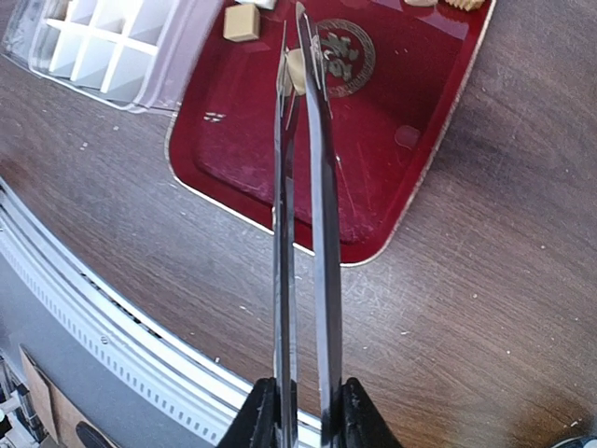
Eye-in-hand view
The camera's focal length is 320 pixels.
How far off is the point at (x=87, y=32) from whoever took this picture? Roughly is fine.
Answer: About 17 centimeters
Is the point at (x=414, y=344) further away from the camera than the point at (x=41, y=100)? Return a boolean.
Answer: False
farther from camera: the point at (x=142, y=266) or the point at (x=385, y=306)?
Answer: The point at (x=142, y=266)
If I'm looking through this camera, how far away is the point at (x=117, y=217)? Roughly is fine.
Answer: About 26 centimeters
So how far away from us is the point at (x=103, y=244) in this picture? Roughly is fine.
Answer: About 28 centimeters
